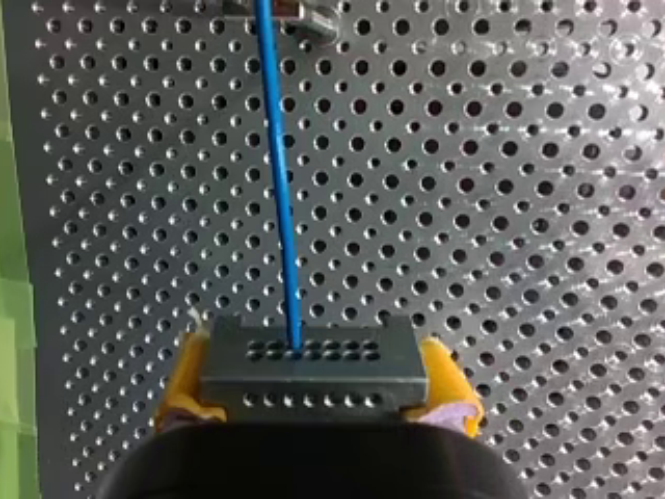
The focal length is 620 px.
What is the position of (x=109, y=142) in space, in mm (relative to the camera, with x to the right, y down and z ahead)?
(-134, -64, 373)

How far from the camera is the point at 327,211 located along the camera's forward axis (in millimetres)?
361

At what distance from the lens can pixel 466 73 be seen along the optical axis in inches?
13.04

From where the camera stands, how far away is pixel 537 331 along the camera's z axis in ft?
1.174

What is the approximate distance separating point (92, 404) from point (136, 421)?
0.033 metres

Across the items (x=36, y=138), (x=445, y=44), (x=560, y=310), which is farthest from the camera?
(x=36, y=138)

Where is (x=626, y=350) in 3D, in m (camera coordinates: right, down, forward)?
(0.162, 0.056, 0.352)

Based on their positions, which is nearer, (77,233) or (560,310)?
(560,310)

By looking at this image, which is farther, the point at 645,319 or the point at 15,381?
the point at 15,381

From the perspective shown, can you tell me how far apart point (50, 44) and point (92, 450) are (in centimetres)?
27.1

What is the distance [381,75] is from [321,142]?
0.049m

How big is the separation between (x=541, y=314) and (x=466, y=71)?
13.9 cm

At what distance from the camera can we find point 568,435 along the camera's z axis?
370mm

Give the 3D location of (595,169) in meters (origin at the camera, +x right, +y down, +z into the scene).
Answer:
(0.135, -0.041, 0.332)

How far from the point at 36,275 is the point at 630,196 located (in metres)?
0.358

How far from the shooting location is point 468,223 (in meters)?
0.352

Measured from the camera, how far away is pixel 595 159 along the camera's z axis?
13.03 inches

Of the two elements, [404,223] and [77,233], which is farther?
[77,233]

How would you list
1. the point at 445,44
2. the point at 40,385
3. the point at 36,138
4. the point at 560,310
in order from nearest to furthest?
the point at 445,44
the point at 560,310
the point at 36,138
the point at 40,385

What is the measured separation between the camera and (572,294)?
1.157 feet

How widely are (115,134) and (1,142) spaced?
0.256 feet

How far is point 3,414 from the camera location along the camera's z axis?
0.436 meters

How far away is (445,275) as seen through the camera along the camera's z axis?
0.358 m
